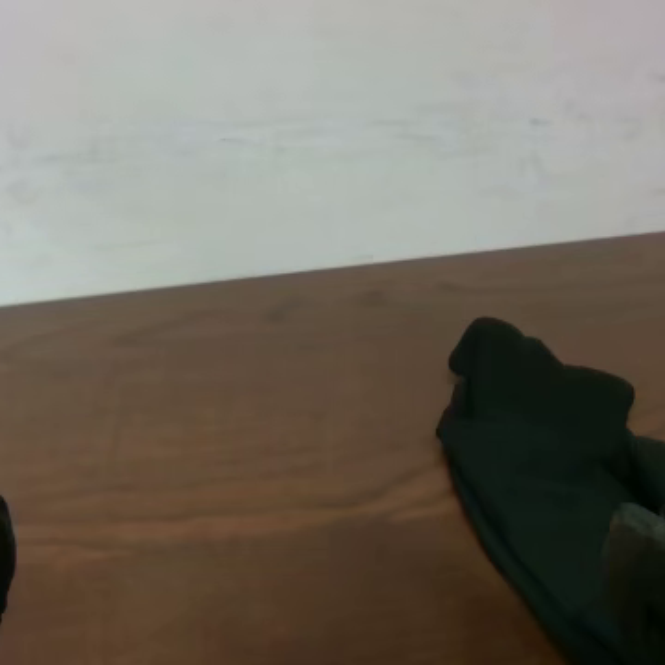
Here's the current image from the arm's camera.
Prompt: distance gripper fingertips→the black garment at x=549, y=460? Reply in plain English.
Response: Straight-line range from the fingertips to the black garment at x=549, y=460: 249 millimetres.

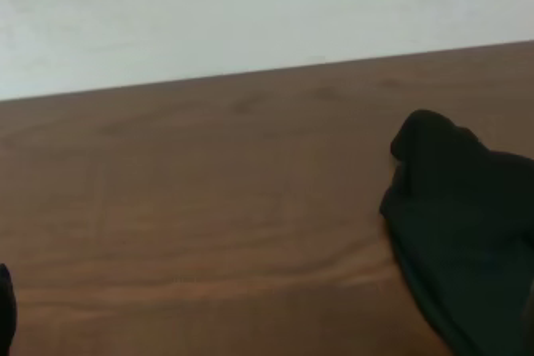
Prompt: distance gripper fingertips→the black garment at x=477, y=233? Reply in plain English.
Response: Straight-line range from the fingertips to the black garment at x=477, y=233: 249 millimetres.

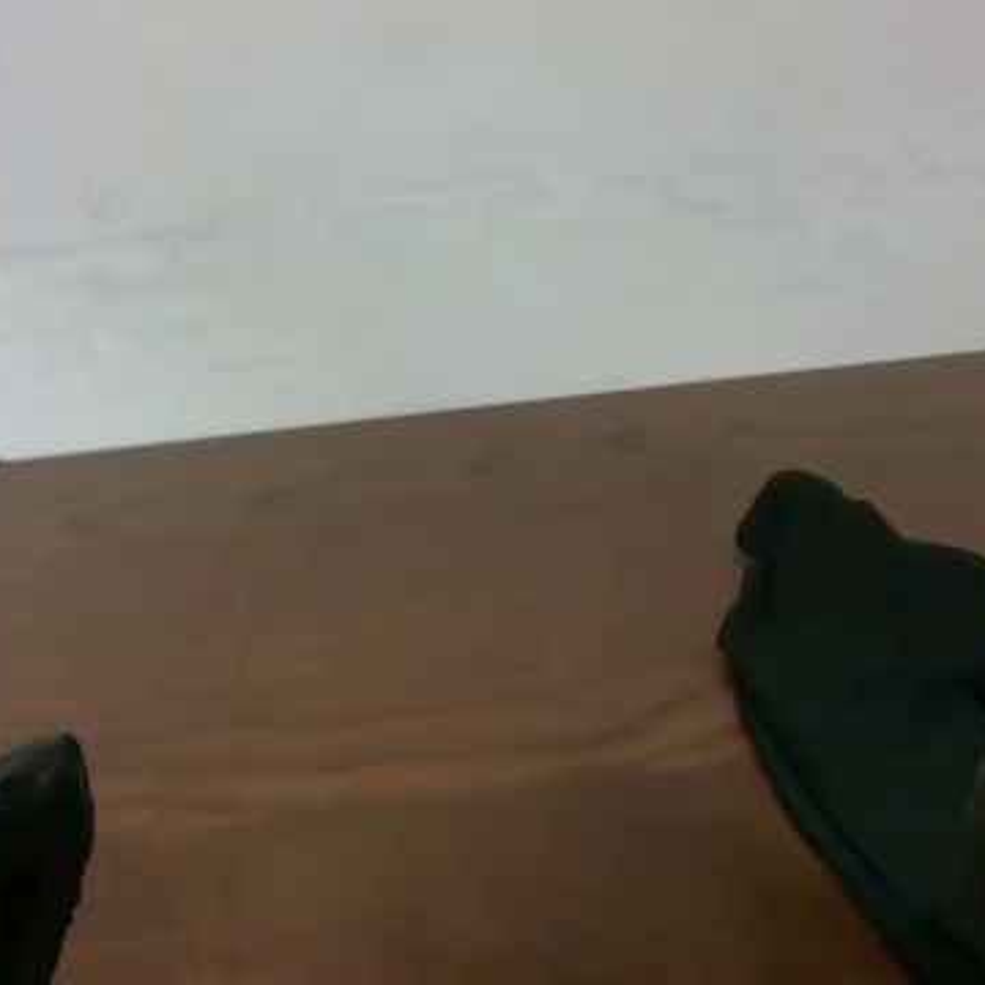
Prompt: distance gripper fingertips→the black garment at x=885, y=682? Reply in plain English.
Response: Straight-line range from the fingertips to the black garment at x=885, y=682: 249 millimetres.

